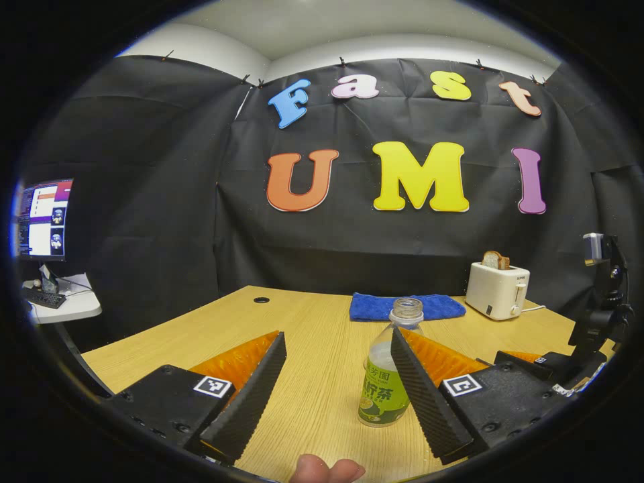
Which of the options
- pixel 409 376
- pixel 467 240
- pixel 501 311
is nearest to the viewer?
pixel 409 376

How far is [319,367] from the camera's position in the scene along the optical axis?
0.294m

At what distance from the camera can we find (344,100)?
0.764 m

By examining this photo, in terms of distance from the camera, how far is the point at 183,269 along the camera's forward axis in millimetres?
720

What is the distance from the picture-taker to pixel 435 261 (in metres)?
0.608

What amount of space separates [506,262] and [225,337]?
73.7 centimetres

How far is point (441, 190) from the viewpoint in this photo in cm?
60.5

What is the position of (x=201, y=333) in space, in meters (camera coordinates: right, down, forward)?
(-0.263, 0.220, 0.367)

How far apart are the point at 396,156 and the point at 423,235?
1.055 ft

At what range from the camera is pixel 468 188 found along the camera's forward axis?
0.579 m

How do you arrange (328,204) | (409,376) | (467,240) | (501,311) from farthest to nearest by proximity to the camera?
(328,204) → (467,240) → (501,311) → (409,376)

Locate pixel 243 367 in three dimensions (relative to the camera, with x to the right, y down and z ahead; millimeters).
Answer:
(-44, 77, 92)

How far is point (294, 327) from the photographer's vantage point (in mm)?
448

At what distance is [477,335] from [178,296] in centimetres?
97.8

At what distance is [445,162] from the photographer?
59.9cm

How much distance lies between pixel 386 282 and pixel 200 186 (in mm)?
861

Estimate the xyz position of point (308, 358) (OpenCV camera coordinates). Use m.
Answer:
(-0.026, 0.230, 0.321)

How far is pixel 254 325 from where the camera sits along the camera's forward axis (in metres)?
0.445

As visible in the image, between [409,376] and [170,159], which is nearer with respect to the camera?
[409,376]

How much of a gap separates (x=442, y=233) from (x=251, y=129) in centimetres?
100.6

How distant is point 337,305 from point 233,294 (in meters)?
0.343

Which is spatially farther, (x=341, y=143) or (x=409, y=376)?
(x=341, y=143)

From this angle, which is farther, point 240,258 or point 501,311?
point 240,258
